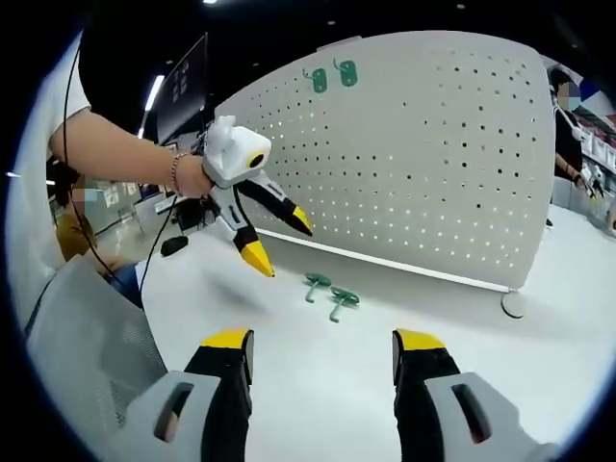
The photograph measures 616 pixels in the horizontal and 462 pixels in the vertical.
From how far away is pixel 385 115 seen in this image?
0.760 feet

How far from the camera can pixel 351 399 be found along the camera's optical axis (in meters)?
0.145

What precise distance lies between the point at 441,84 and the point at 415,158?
0.373ft

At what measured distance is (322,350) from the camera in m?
0.204

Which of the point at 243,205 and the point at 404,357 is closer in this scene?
the point at 404,357

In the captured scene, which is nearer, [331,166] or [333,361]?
[333,361]

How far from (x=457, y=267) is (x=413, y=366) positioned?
0.261 meters

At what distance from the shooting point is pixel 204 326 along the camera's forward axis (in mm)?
243

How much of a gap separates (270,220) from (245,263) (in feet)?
0.429

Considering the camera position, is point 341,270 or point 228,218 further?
point 341,270

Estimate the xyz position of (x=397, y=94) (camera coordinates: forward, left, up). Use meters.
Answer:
(0.208, -0.103, 0.188)

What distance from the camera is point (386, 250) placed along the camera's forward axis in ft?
1.072

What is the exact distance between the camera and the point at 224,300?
29.4 centimetres

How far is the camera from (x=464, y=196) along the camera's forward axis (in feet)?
0.706

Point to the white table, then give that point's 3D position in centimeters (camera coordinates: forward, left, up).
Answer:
(326, 385), at (16.3, -0.7, -14.8)

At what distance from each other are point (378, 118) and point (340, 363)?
0.309 metres

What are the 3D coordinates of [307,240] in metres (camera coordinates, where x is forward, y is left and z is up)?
(0.432, 0.026, -0.007)

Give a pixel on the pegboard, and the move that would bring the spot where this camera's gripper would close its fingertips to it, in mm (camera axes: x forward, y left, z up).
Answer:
(423, 164), offset (105, -127, 151)

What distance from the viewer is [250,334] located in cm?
9.6
